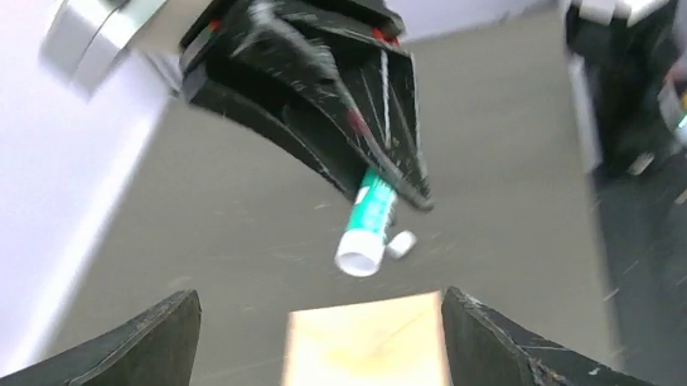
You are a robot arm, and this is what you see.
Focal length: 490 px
Operator: Could you tell me whether the small white-and-green cylindrical glue stick at 361,251 would fit into a gap 2.8 cm wide? (Y/N)
Robot: Y
Operator: wondering how long the small white-and-green cylindrical glue stick at 361,251 is
Robot: 4.9 cm
Operator: How far from the envelope at 372,355 is the small white-and-green cylindrical glue stick at 361,251?
Robot: 30.1 cm
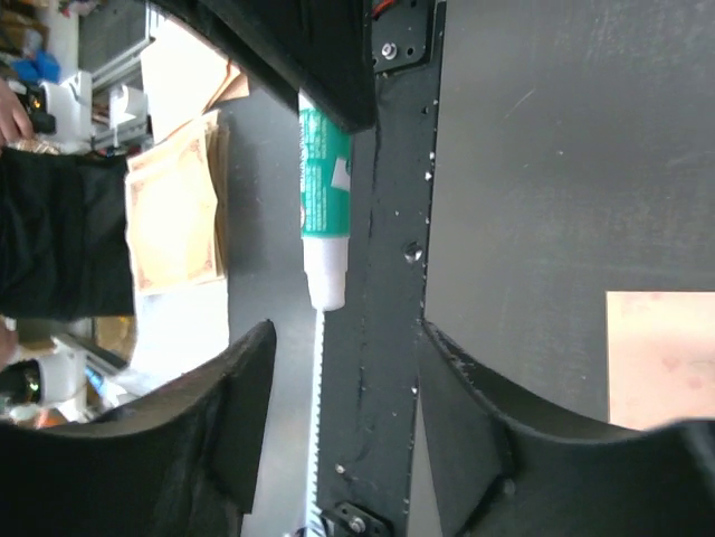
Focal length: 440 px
Operator: Could you tell me whether the glue stick at 324,142 would fit into a gap 3 cm wide? (Y/N)
Robot: Y
Operator: wondering how long the glue stick at 324,142 is
Robot: 7.3 cm
Operator: How far from the small white cap at 326,288 is the glue stick at 324,142?
Robot: 5.4 cm
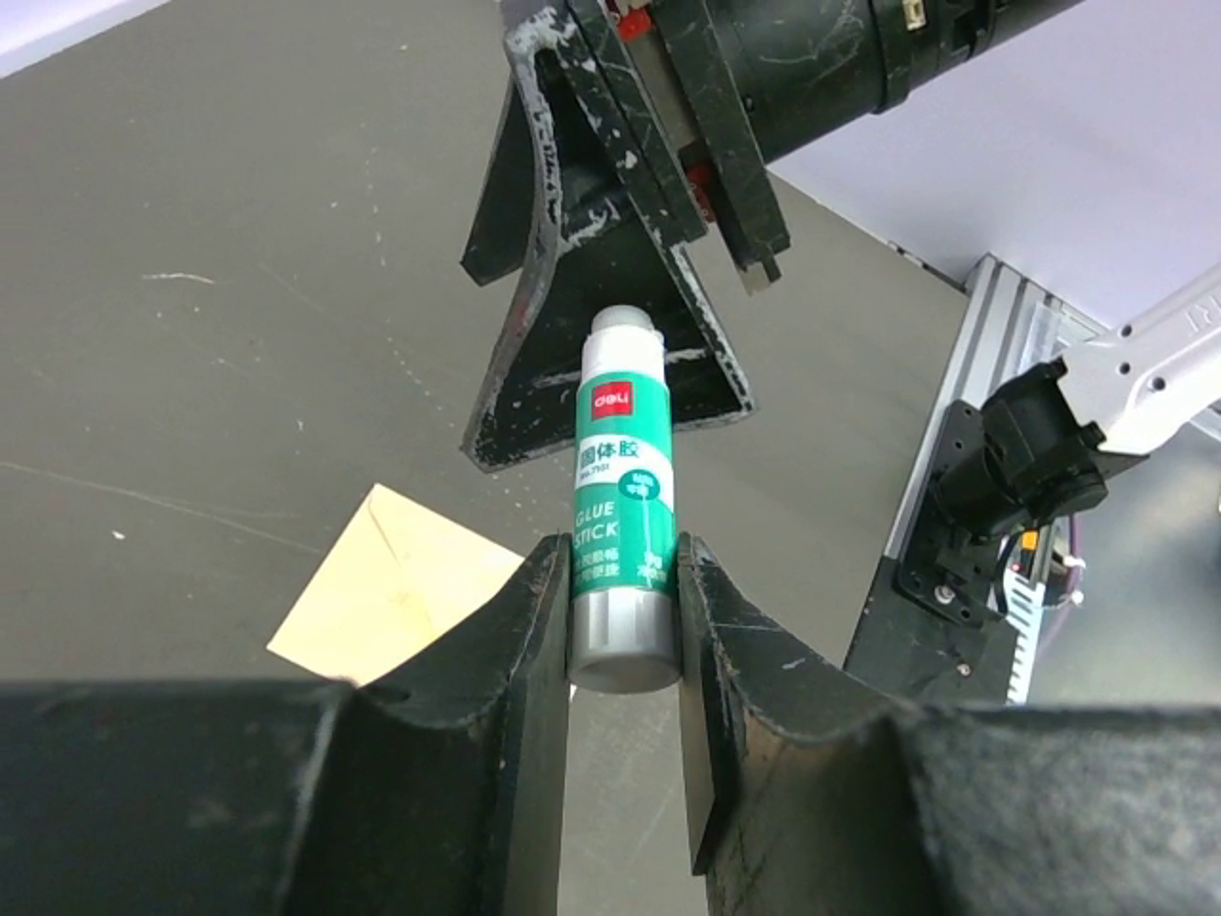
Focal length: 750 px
Operator: How far from the green-and-white glue stick at 624,533 is the envelope at 405,573?
Robot: 32.4 cm
